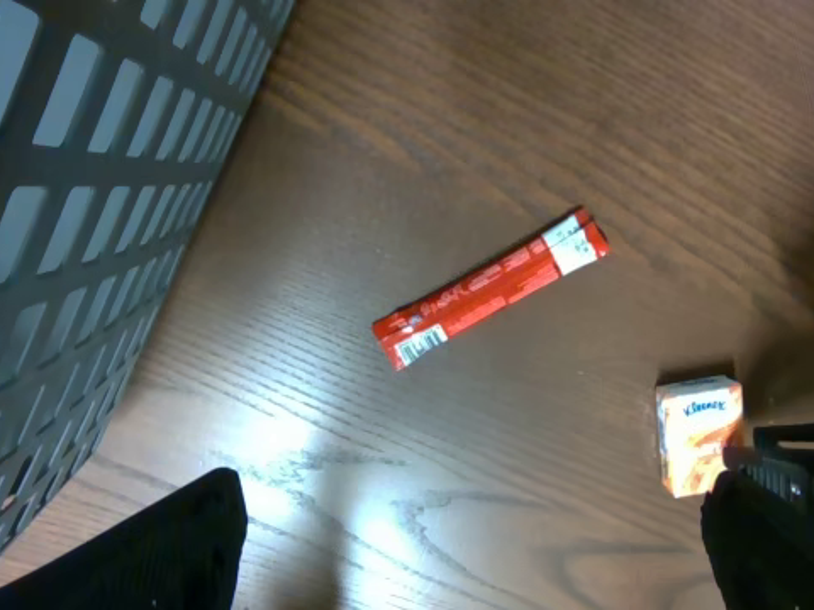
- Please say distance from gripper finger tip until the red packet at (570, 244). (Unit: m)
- 0.276 m in a straight line.
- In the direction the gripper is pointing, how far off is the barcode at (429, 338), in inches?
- 9.4 in more.
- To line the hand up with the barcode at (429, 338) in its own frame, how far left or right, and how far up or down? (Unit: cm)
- In gripper coordinates, pointing the fingers straight at the barcode at (429, 338) calls for a shift of 2.6 cm to the left and 10.4 cm down.
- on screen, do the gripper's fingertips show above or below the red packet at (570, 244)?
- The gripper's fingertips appear below the red packet at (570, 244) in the picture.
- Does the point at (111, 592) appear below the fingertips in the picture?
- Yes.
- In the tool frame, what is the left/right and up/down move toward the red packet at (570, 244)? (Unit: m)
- Move the gripper 0.064 m to the right and 0.049 m down.
